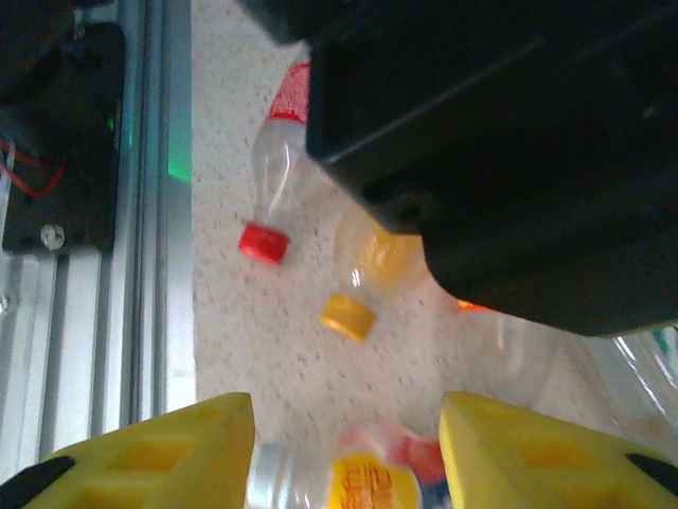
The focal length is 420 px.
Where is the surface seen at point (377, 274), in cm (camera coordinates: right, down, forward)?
(2.2, 0.9, 24.9)

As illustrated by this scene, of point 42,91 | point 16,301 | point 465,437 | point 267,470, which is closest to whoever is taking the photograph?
point 465,437

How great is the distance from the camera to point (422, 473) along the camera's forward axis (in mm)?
190

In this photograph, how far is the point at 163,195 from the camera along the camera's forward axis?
303 mm

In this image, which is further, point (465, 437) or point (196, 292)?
point (196, 292)

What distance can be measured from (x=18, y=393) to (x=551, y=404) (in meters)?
0.333

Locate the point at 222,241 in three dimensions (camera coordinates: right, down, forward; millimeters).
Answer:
(-82, -12, 289)

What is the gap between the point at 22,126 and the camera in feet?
0.848

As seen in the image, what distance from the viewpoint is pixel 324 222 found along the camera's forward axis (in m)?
0.295

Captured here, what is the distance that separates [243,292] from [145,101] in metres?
0.181

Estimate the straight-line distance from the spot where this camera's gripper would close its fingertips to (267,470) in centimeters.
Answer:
13.1

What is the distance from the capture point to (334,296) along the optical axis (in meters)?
0.239

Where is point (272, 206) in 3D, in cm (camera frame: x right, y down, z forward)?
(-4.8, -3.7, 29.2)

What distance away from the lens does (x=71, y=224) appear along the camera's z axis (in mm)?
281

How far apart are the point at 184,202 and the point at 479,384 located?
0.778 ft

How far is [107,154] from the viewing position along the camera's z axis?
0.299 m

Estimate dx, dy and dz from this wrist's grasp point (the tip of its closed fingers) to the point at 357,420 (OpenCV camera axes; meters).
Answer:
(0.009, 0.065, 0.161)

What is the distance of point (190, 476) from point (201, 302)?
0.747 ft

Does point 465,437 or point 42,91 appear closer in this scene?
point 465,437

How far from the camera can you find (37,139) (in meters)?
0.270

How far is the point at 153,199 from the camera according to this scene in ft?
0.990

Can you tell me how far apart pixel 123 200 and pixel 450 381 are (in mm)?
257

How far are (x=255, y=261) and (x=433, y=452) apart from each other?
6.38 inches

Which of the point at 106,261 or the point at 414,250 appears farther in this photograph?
the point at 106,261

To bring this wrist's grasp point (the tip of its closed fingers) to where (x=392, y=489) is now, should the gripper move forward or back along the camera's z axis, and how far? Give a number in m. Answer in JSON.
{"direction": "forward", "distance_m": 0.091}

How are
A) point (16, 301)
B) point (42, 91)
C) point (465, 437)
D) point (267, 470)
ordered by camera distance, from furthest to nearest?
point (16, 301), point (42, 91), point (267, 470), point (465, 437)

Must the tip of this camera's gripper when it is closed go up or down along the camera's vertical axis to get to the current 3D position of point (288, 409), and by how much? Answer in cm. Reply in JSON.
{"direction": "down", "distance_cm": 5.8}
